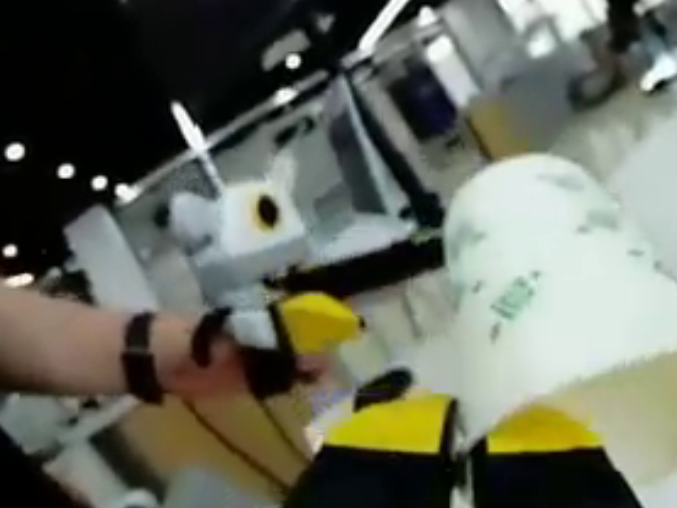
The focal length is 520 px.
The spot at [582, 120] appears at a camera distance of 497.7 cm.
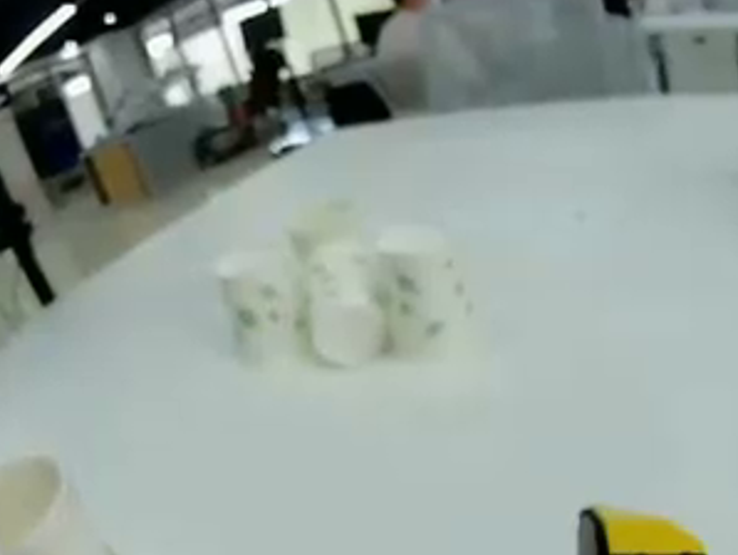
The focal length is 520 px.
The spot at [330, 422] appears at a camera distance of 33.5 cm.
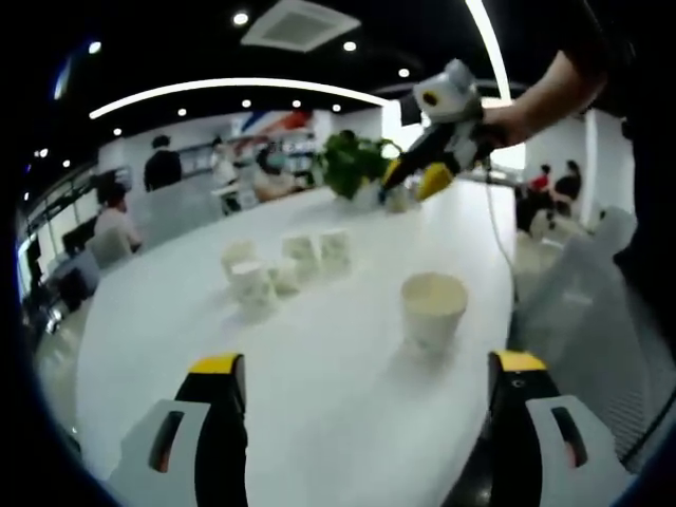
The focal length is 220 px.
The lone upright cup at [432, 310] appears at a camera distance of 20.3 cm.
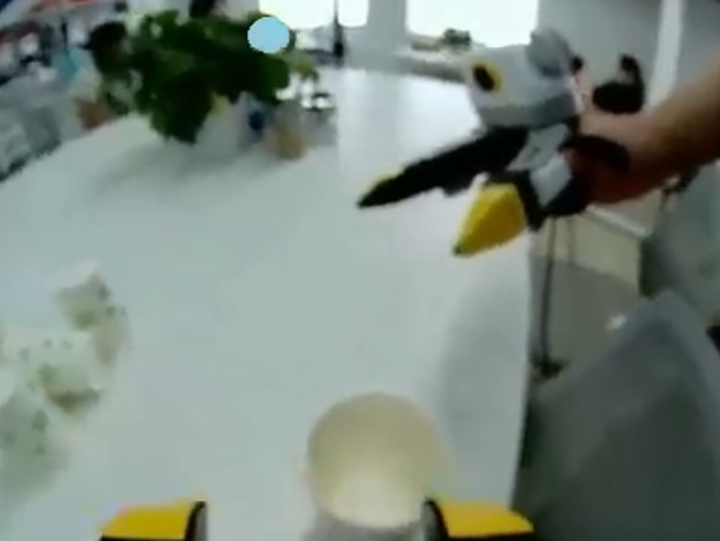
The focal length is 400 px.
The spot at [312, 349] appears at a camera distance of 34.6 cm.
